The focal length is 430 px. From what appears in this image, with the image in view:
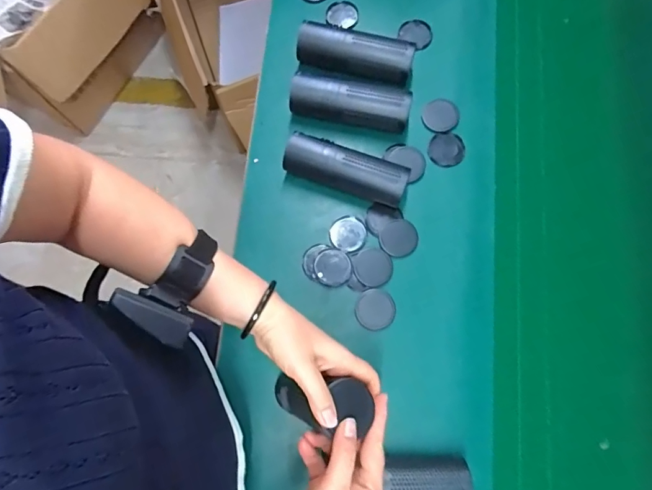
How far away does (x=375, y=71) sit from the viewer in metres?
0.618

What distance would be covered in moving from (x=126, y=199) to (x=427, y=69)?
0.488m

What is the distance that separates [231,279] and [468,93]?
0.467 m

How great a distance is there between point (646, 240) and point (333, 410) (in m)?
0.528

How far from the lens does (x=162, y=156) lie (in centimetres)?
140.9

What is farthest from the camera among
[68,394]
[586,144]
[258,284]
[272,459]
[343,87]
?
[586,144]

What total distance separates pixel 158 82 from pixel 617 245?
1409 millimetres

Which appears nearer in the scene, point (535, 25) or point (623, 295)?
point (623, 295)

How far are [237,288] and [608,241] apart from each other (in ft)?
1.767

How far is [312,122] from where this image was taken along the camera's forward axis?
2.025 ft

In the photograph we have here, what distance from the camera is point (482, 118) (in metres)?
0.635

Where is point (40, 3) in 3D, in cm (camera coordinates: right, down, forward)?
(-82.5, -69.5, 120.9)

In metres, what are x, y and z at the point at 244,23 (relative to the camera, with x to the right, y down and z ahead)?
(-0.286, -0.767, 1.487)

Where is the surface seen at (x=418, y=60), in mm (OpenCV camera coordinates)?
(134, -270, 641)

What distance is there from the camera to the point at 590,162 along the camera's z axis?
64.2 centimetres

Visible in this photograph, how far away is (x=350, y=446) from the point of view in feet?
1.166

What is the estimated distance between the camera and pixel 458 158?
61.5cm

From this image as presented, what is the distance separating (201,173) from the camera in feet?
4.644

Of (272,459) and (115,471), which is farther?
(272,459)

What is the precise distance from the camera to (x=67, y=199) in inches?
12.18

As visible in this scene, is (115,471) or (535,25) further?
(535,25)

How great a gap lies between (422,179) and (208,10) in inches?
53.37

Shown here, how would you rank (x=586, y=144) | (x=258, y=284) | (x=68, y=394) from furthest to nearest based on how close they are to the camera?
(x=586, y=144)
(x=258, y=284)
(x=68, y=394)
